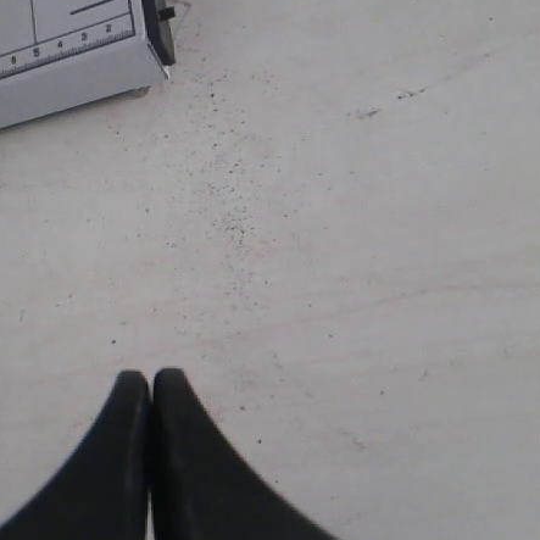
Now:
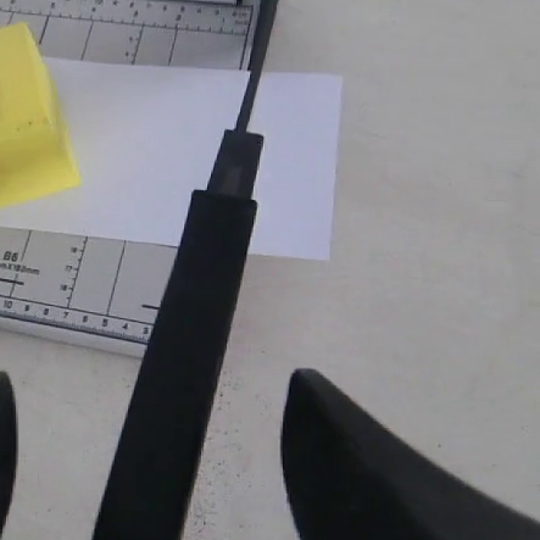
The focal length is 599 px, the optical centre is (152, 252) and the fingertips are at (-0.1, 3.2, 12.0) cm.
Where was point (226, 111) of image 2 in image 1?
out of view
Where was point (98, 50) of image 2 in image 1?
out of view
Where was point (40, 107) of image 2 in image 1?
out of view
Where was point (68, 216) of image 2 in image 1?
out of view
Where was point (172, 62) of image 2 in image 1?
out of view
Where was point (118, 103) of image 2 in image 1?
out of view
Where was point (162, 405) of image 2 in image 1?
out of view
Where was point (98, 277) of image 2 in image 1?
[11, 12]
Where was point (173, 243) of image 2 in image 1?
out of view
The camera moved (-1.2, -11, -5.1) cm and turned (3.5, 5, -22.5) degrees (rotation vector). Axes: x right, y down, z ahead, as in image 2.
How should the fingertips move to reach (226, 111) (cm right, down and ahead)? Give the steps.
In image 1: out of view, so can't triangulate
Depth by eye ≈ 31.3 cm
Right of the camera = (x − centre x) × depth / focal length = (226 − 152) × 31.3 / 599 = 3.9 cm
Down from the camera = (y − centre y) × depth / focal length = (111 − 252) × 31.3 / 599 = -7.4 cm
Offset = (right, down, depth) − fingertips = (3.9, -7.4, 31.3) − (-0.1, 3.2, 12.0) = (4.0, -10.6, 19.3) cm
Would the fingertips close on that exact spot? no
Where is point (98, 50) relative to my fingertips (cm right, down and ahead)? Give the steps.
In image 1: out of view, so can't triangulate
Depth by eye ≈ 33.9 cm
Right of the camera = (x − centre x) × depth / focal length = (98 − 152) × 33.9 / 599 = -3.1 cm
Down from the camera = (y − centre y) × depth / focal length = (50 − 252) × 33.9 / 599 = -11.4 cm
Offset = (right, down, depth) − fingertips = (-3.1, -11.4, 33.9) − (-0.1, 3.2, 12.0) = (-3.0, -14.6, 21.9) cm
Would the fingertips close on that exact spot? no
